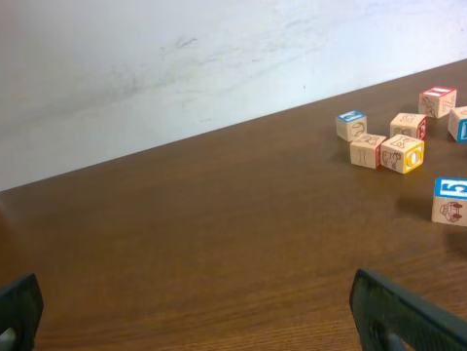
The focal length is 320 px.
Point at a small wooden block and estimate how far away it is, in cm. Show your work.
Position in the image: (457, 190)
Edges: (453, 225), (458, 178)
Size in the image = √((458 − 453)² + (225 − 178)²) = 47 px
True size ≈ 4.2 cm
Distance from the camera = focal length × true size / size in the image = 320 × 4.2 / 47 = 28.6 cm
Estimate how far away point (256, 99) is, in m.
0.59
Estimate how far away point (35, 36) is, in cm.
54.4
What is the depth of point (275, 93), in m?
0.59
